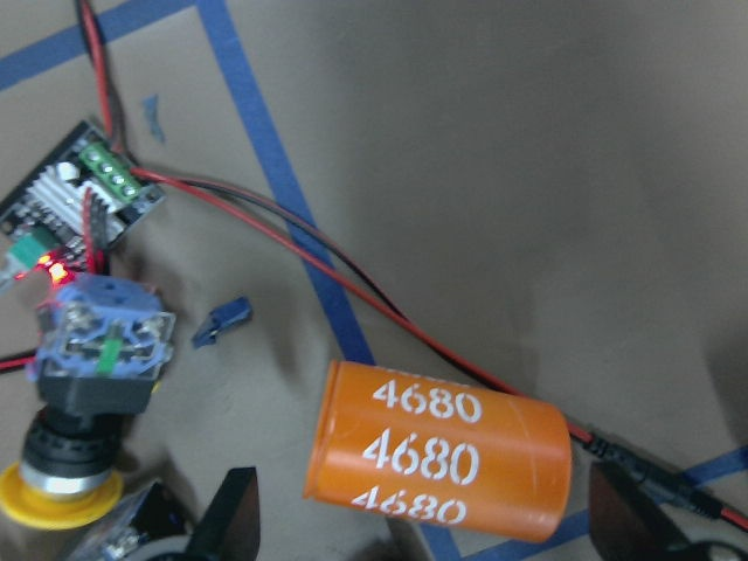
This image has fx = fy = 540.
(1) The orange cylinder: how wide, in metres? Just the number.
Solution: 0.044
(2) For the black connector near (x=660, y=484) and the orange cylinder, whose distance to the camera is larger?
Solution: black connector
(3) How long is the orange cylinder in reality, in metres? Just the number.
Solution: 0.079
